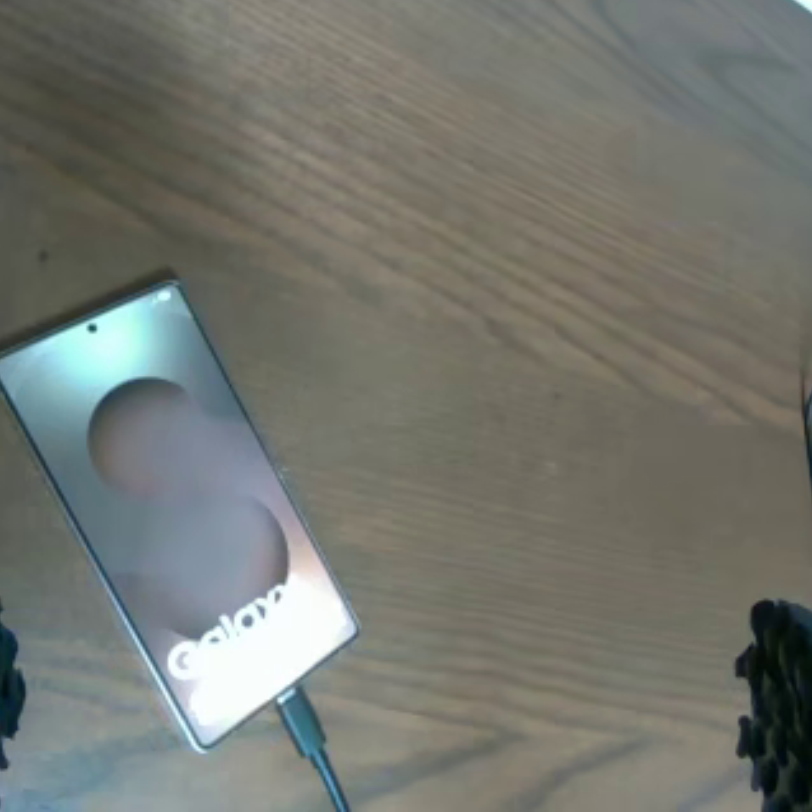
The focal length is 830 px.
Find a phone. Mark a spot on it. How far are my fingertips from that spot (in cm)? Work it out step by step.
Where the fingertips would meet: at (391, 648), depth: about 9.5 cm
Phone: at (169, 484), depth: about 31.0 cm
Forward = object depth - fingertip depth = 31.0 - 9.5 = 21.5 cm
Right of the fingertips: about -8.5 cm
Down from the fingertips: about 1.5 cm
Straight-line distance = sqrt(forward^2 + right^2 + down^2) = sqrt(21.5^2 + (-8.5)^2 + 1.5^2) = 23.2 cm
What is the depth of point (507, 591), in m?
0.39
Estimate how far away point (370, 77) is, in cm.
40.8
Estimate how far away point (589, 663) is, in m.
0.41
